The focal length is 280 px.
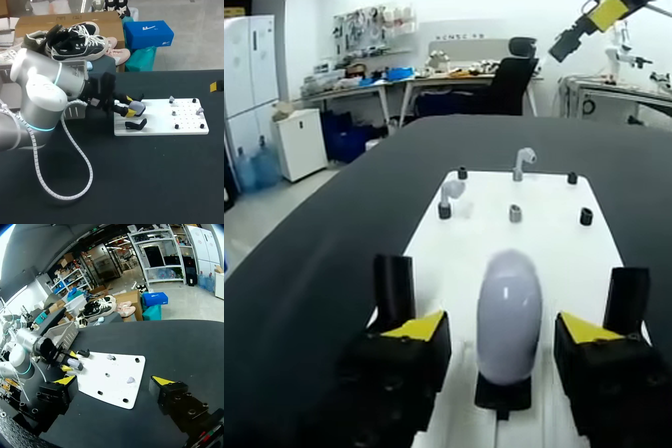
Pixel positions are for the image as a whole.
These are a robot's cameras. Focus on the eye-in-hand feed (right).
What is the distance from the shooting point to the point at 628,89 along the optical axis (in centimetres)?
171.0

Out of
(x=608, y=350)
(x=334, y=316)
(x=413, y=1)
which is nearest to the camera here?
(x=608, y=350)

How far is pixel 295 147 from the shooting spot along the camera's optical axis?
7.565 feet

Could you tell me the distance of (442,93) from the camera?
2.312 meters

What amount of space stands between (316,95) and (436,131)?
2952 millimetres

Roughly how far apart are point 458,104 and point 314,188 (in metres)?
1.439

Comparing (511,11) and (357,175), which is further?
(511,11)

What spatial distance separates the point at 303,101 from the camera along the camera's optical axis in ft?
9.414

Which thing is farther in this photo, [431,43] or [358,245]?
[431,43]

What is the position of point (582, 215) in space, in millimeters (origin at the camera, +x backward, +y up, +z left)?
(-212, 6, -110)

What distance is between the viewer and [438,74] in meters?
2.533

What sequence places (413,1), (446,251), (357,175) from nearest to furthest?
(446,251)
(357,175)
(413,1)

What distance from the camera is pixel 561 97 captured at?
251.5 cm

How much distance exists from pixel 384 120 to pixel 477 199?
9.805ft

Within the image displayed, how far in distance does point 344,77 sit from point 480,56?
159.8 cm

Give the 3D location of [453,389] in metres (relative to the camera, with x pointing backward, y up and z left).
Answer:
(-0.117, -0.079, 0.001)

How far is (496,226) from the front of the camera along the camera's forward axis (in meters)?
0.225

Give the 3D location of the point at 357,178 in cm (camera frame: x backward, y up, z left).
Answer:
(-36.2, 5.8, 12.3)

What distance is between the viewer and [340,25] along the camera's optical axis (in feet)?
8.861

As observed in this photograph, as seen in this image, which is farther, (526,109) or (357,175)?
(526,109)

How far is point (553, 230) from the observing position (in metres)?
0.213

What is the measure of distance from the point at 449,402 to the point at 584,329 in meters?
0.072

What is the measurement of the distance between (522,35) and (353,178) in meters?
2.862
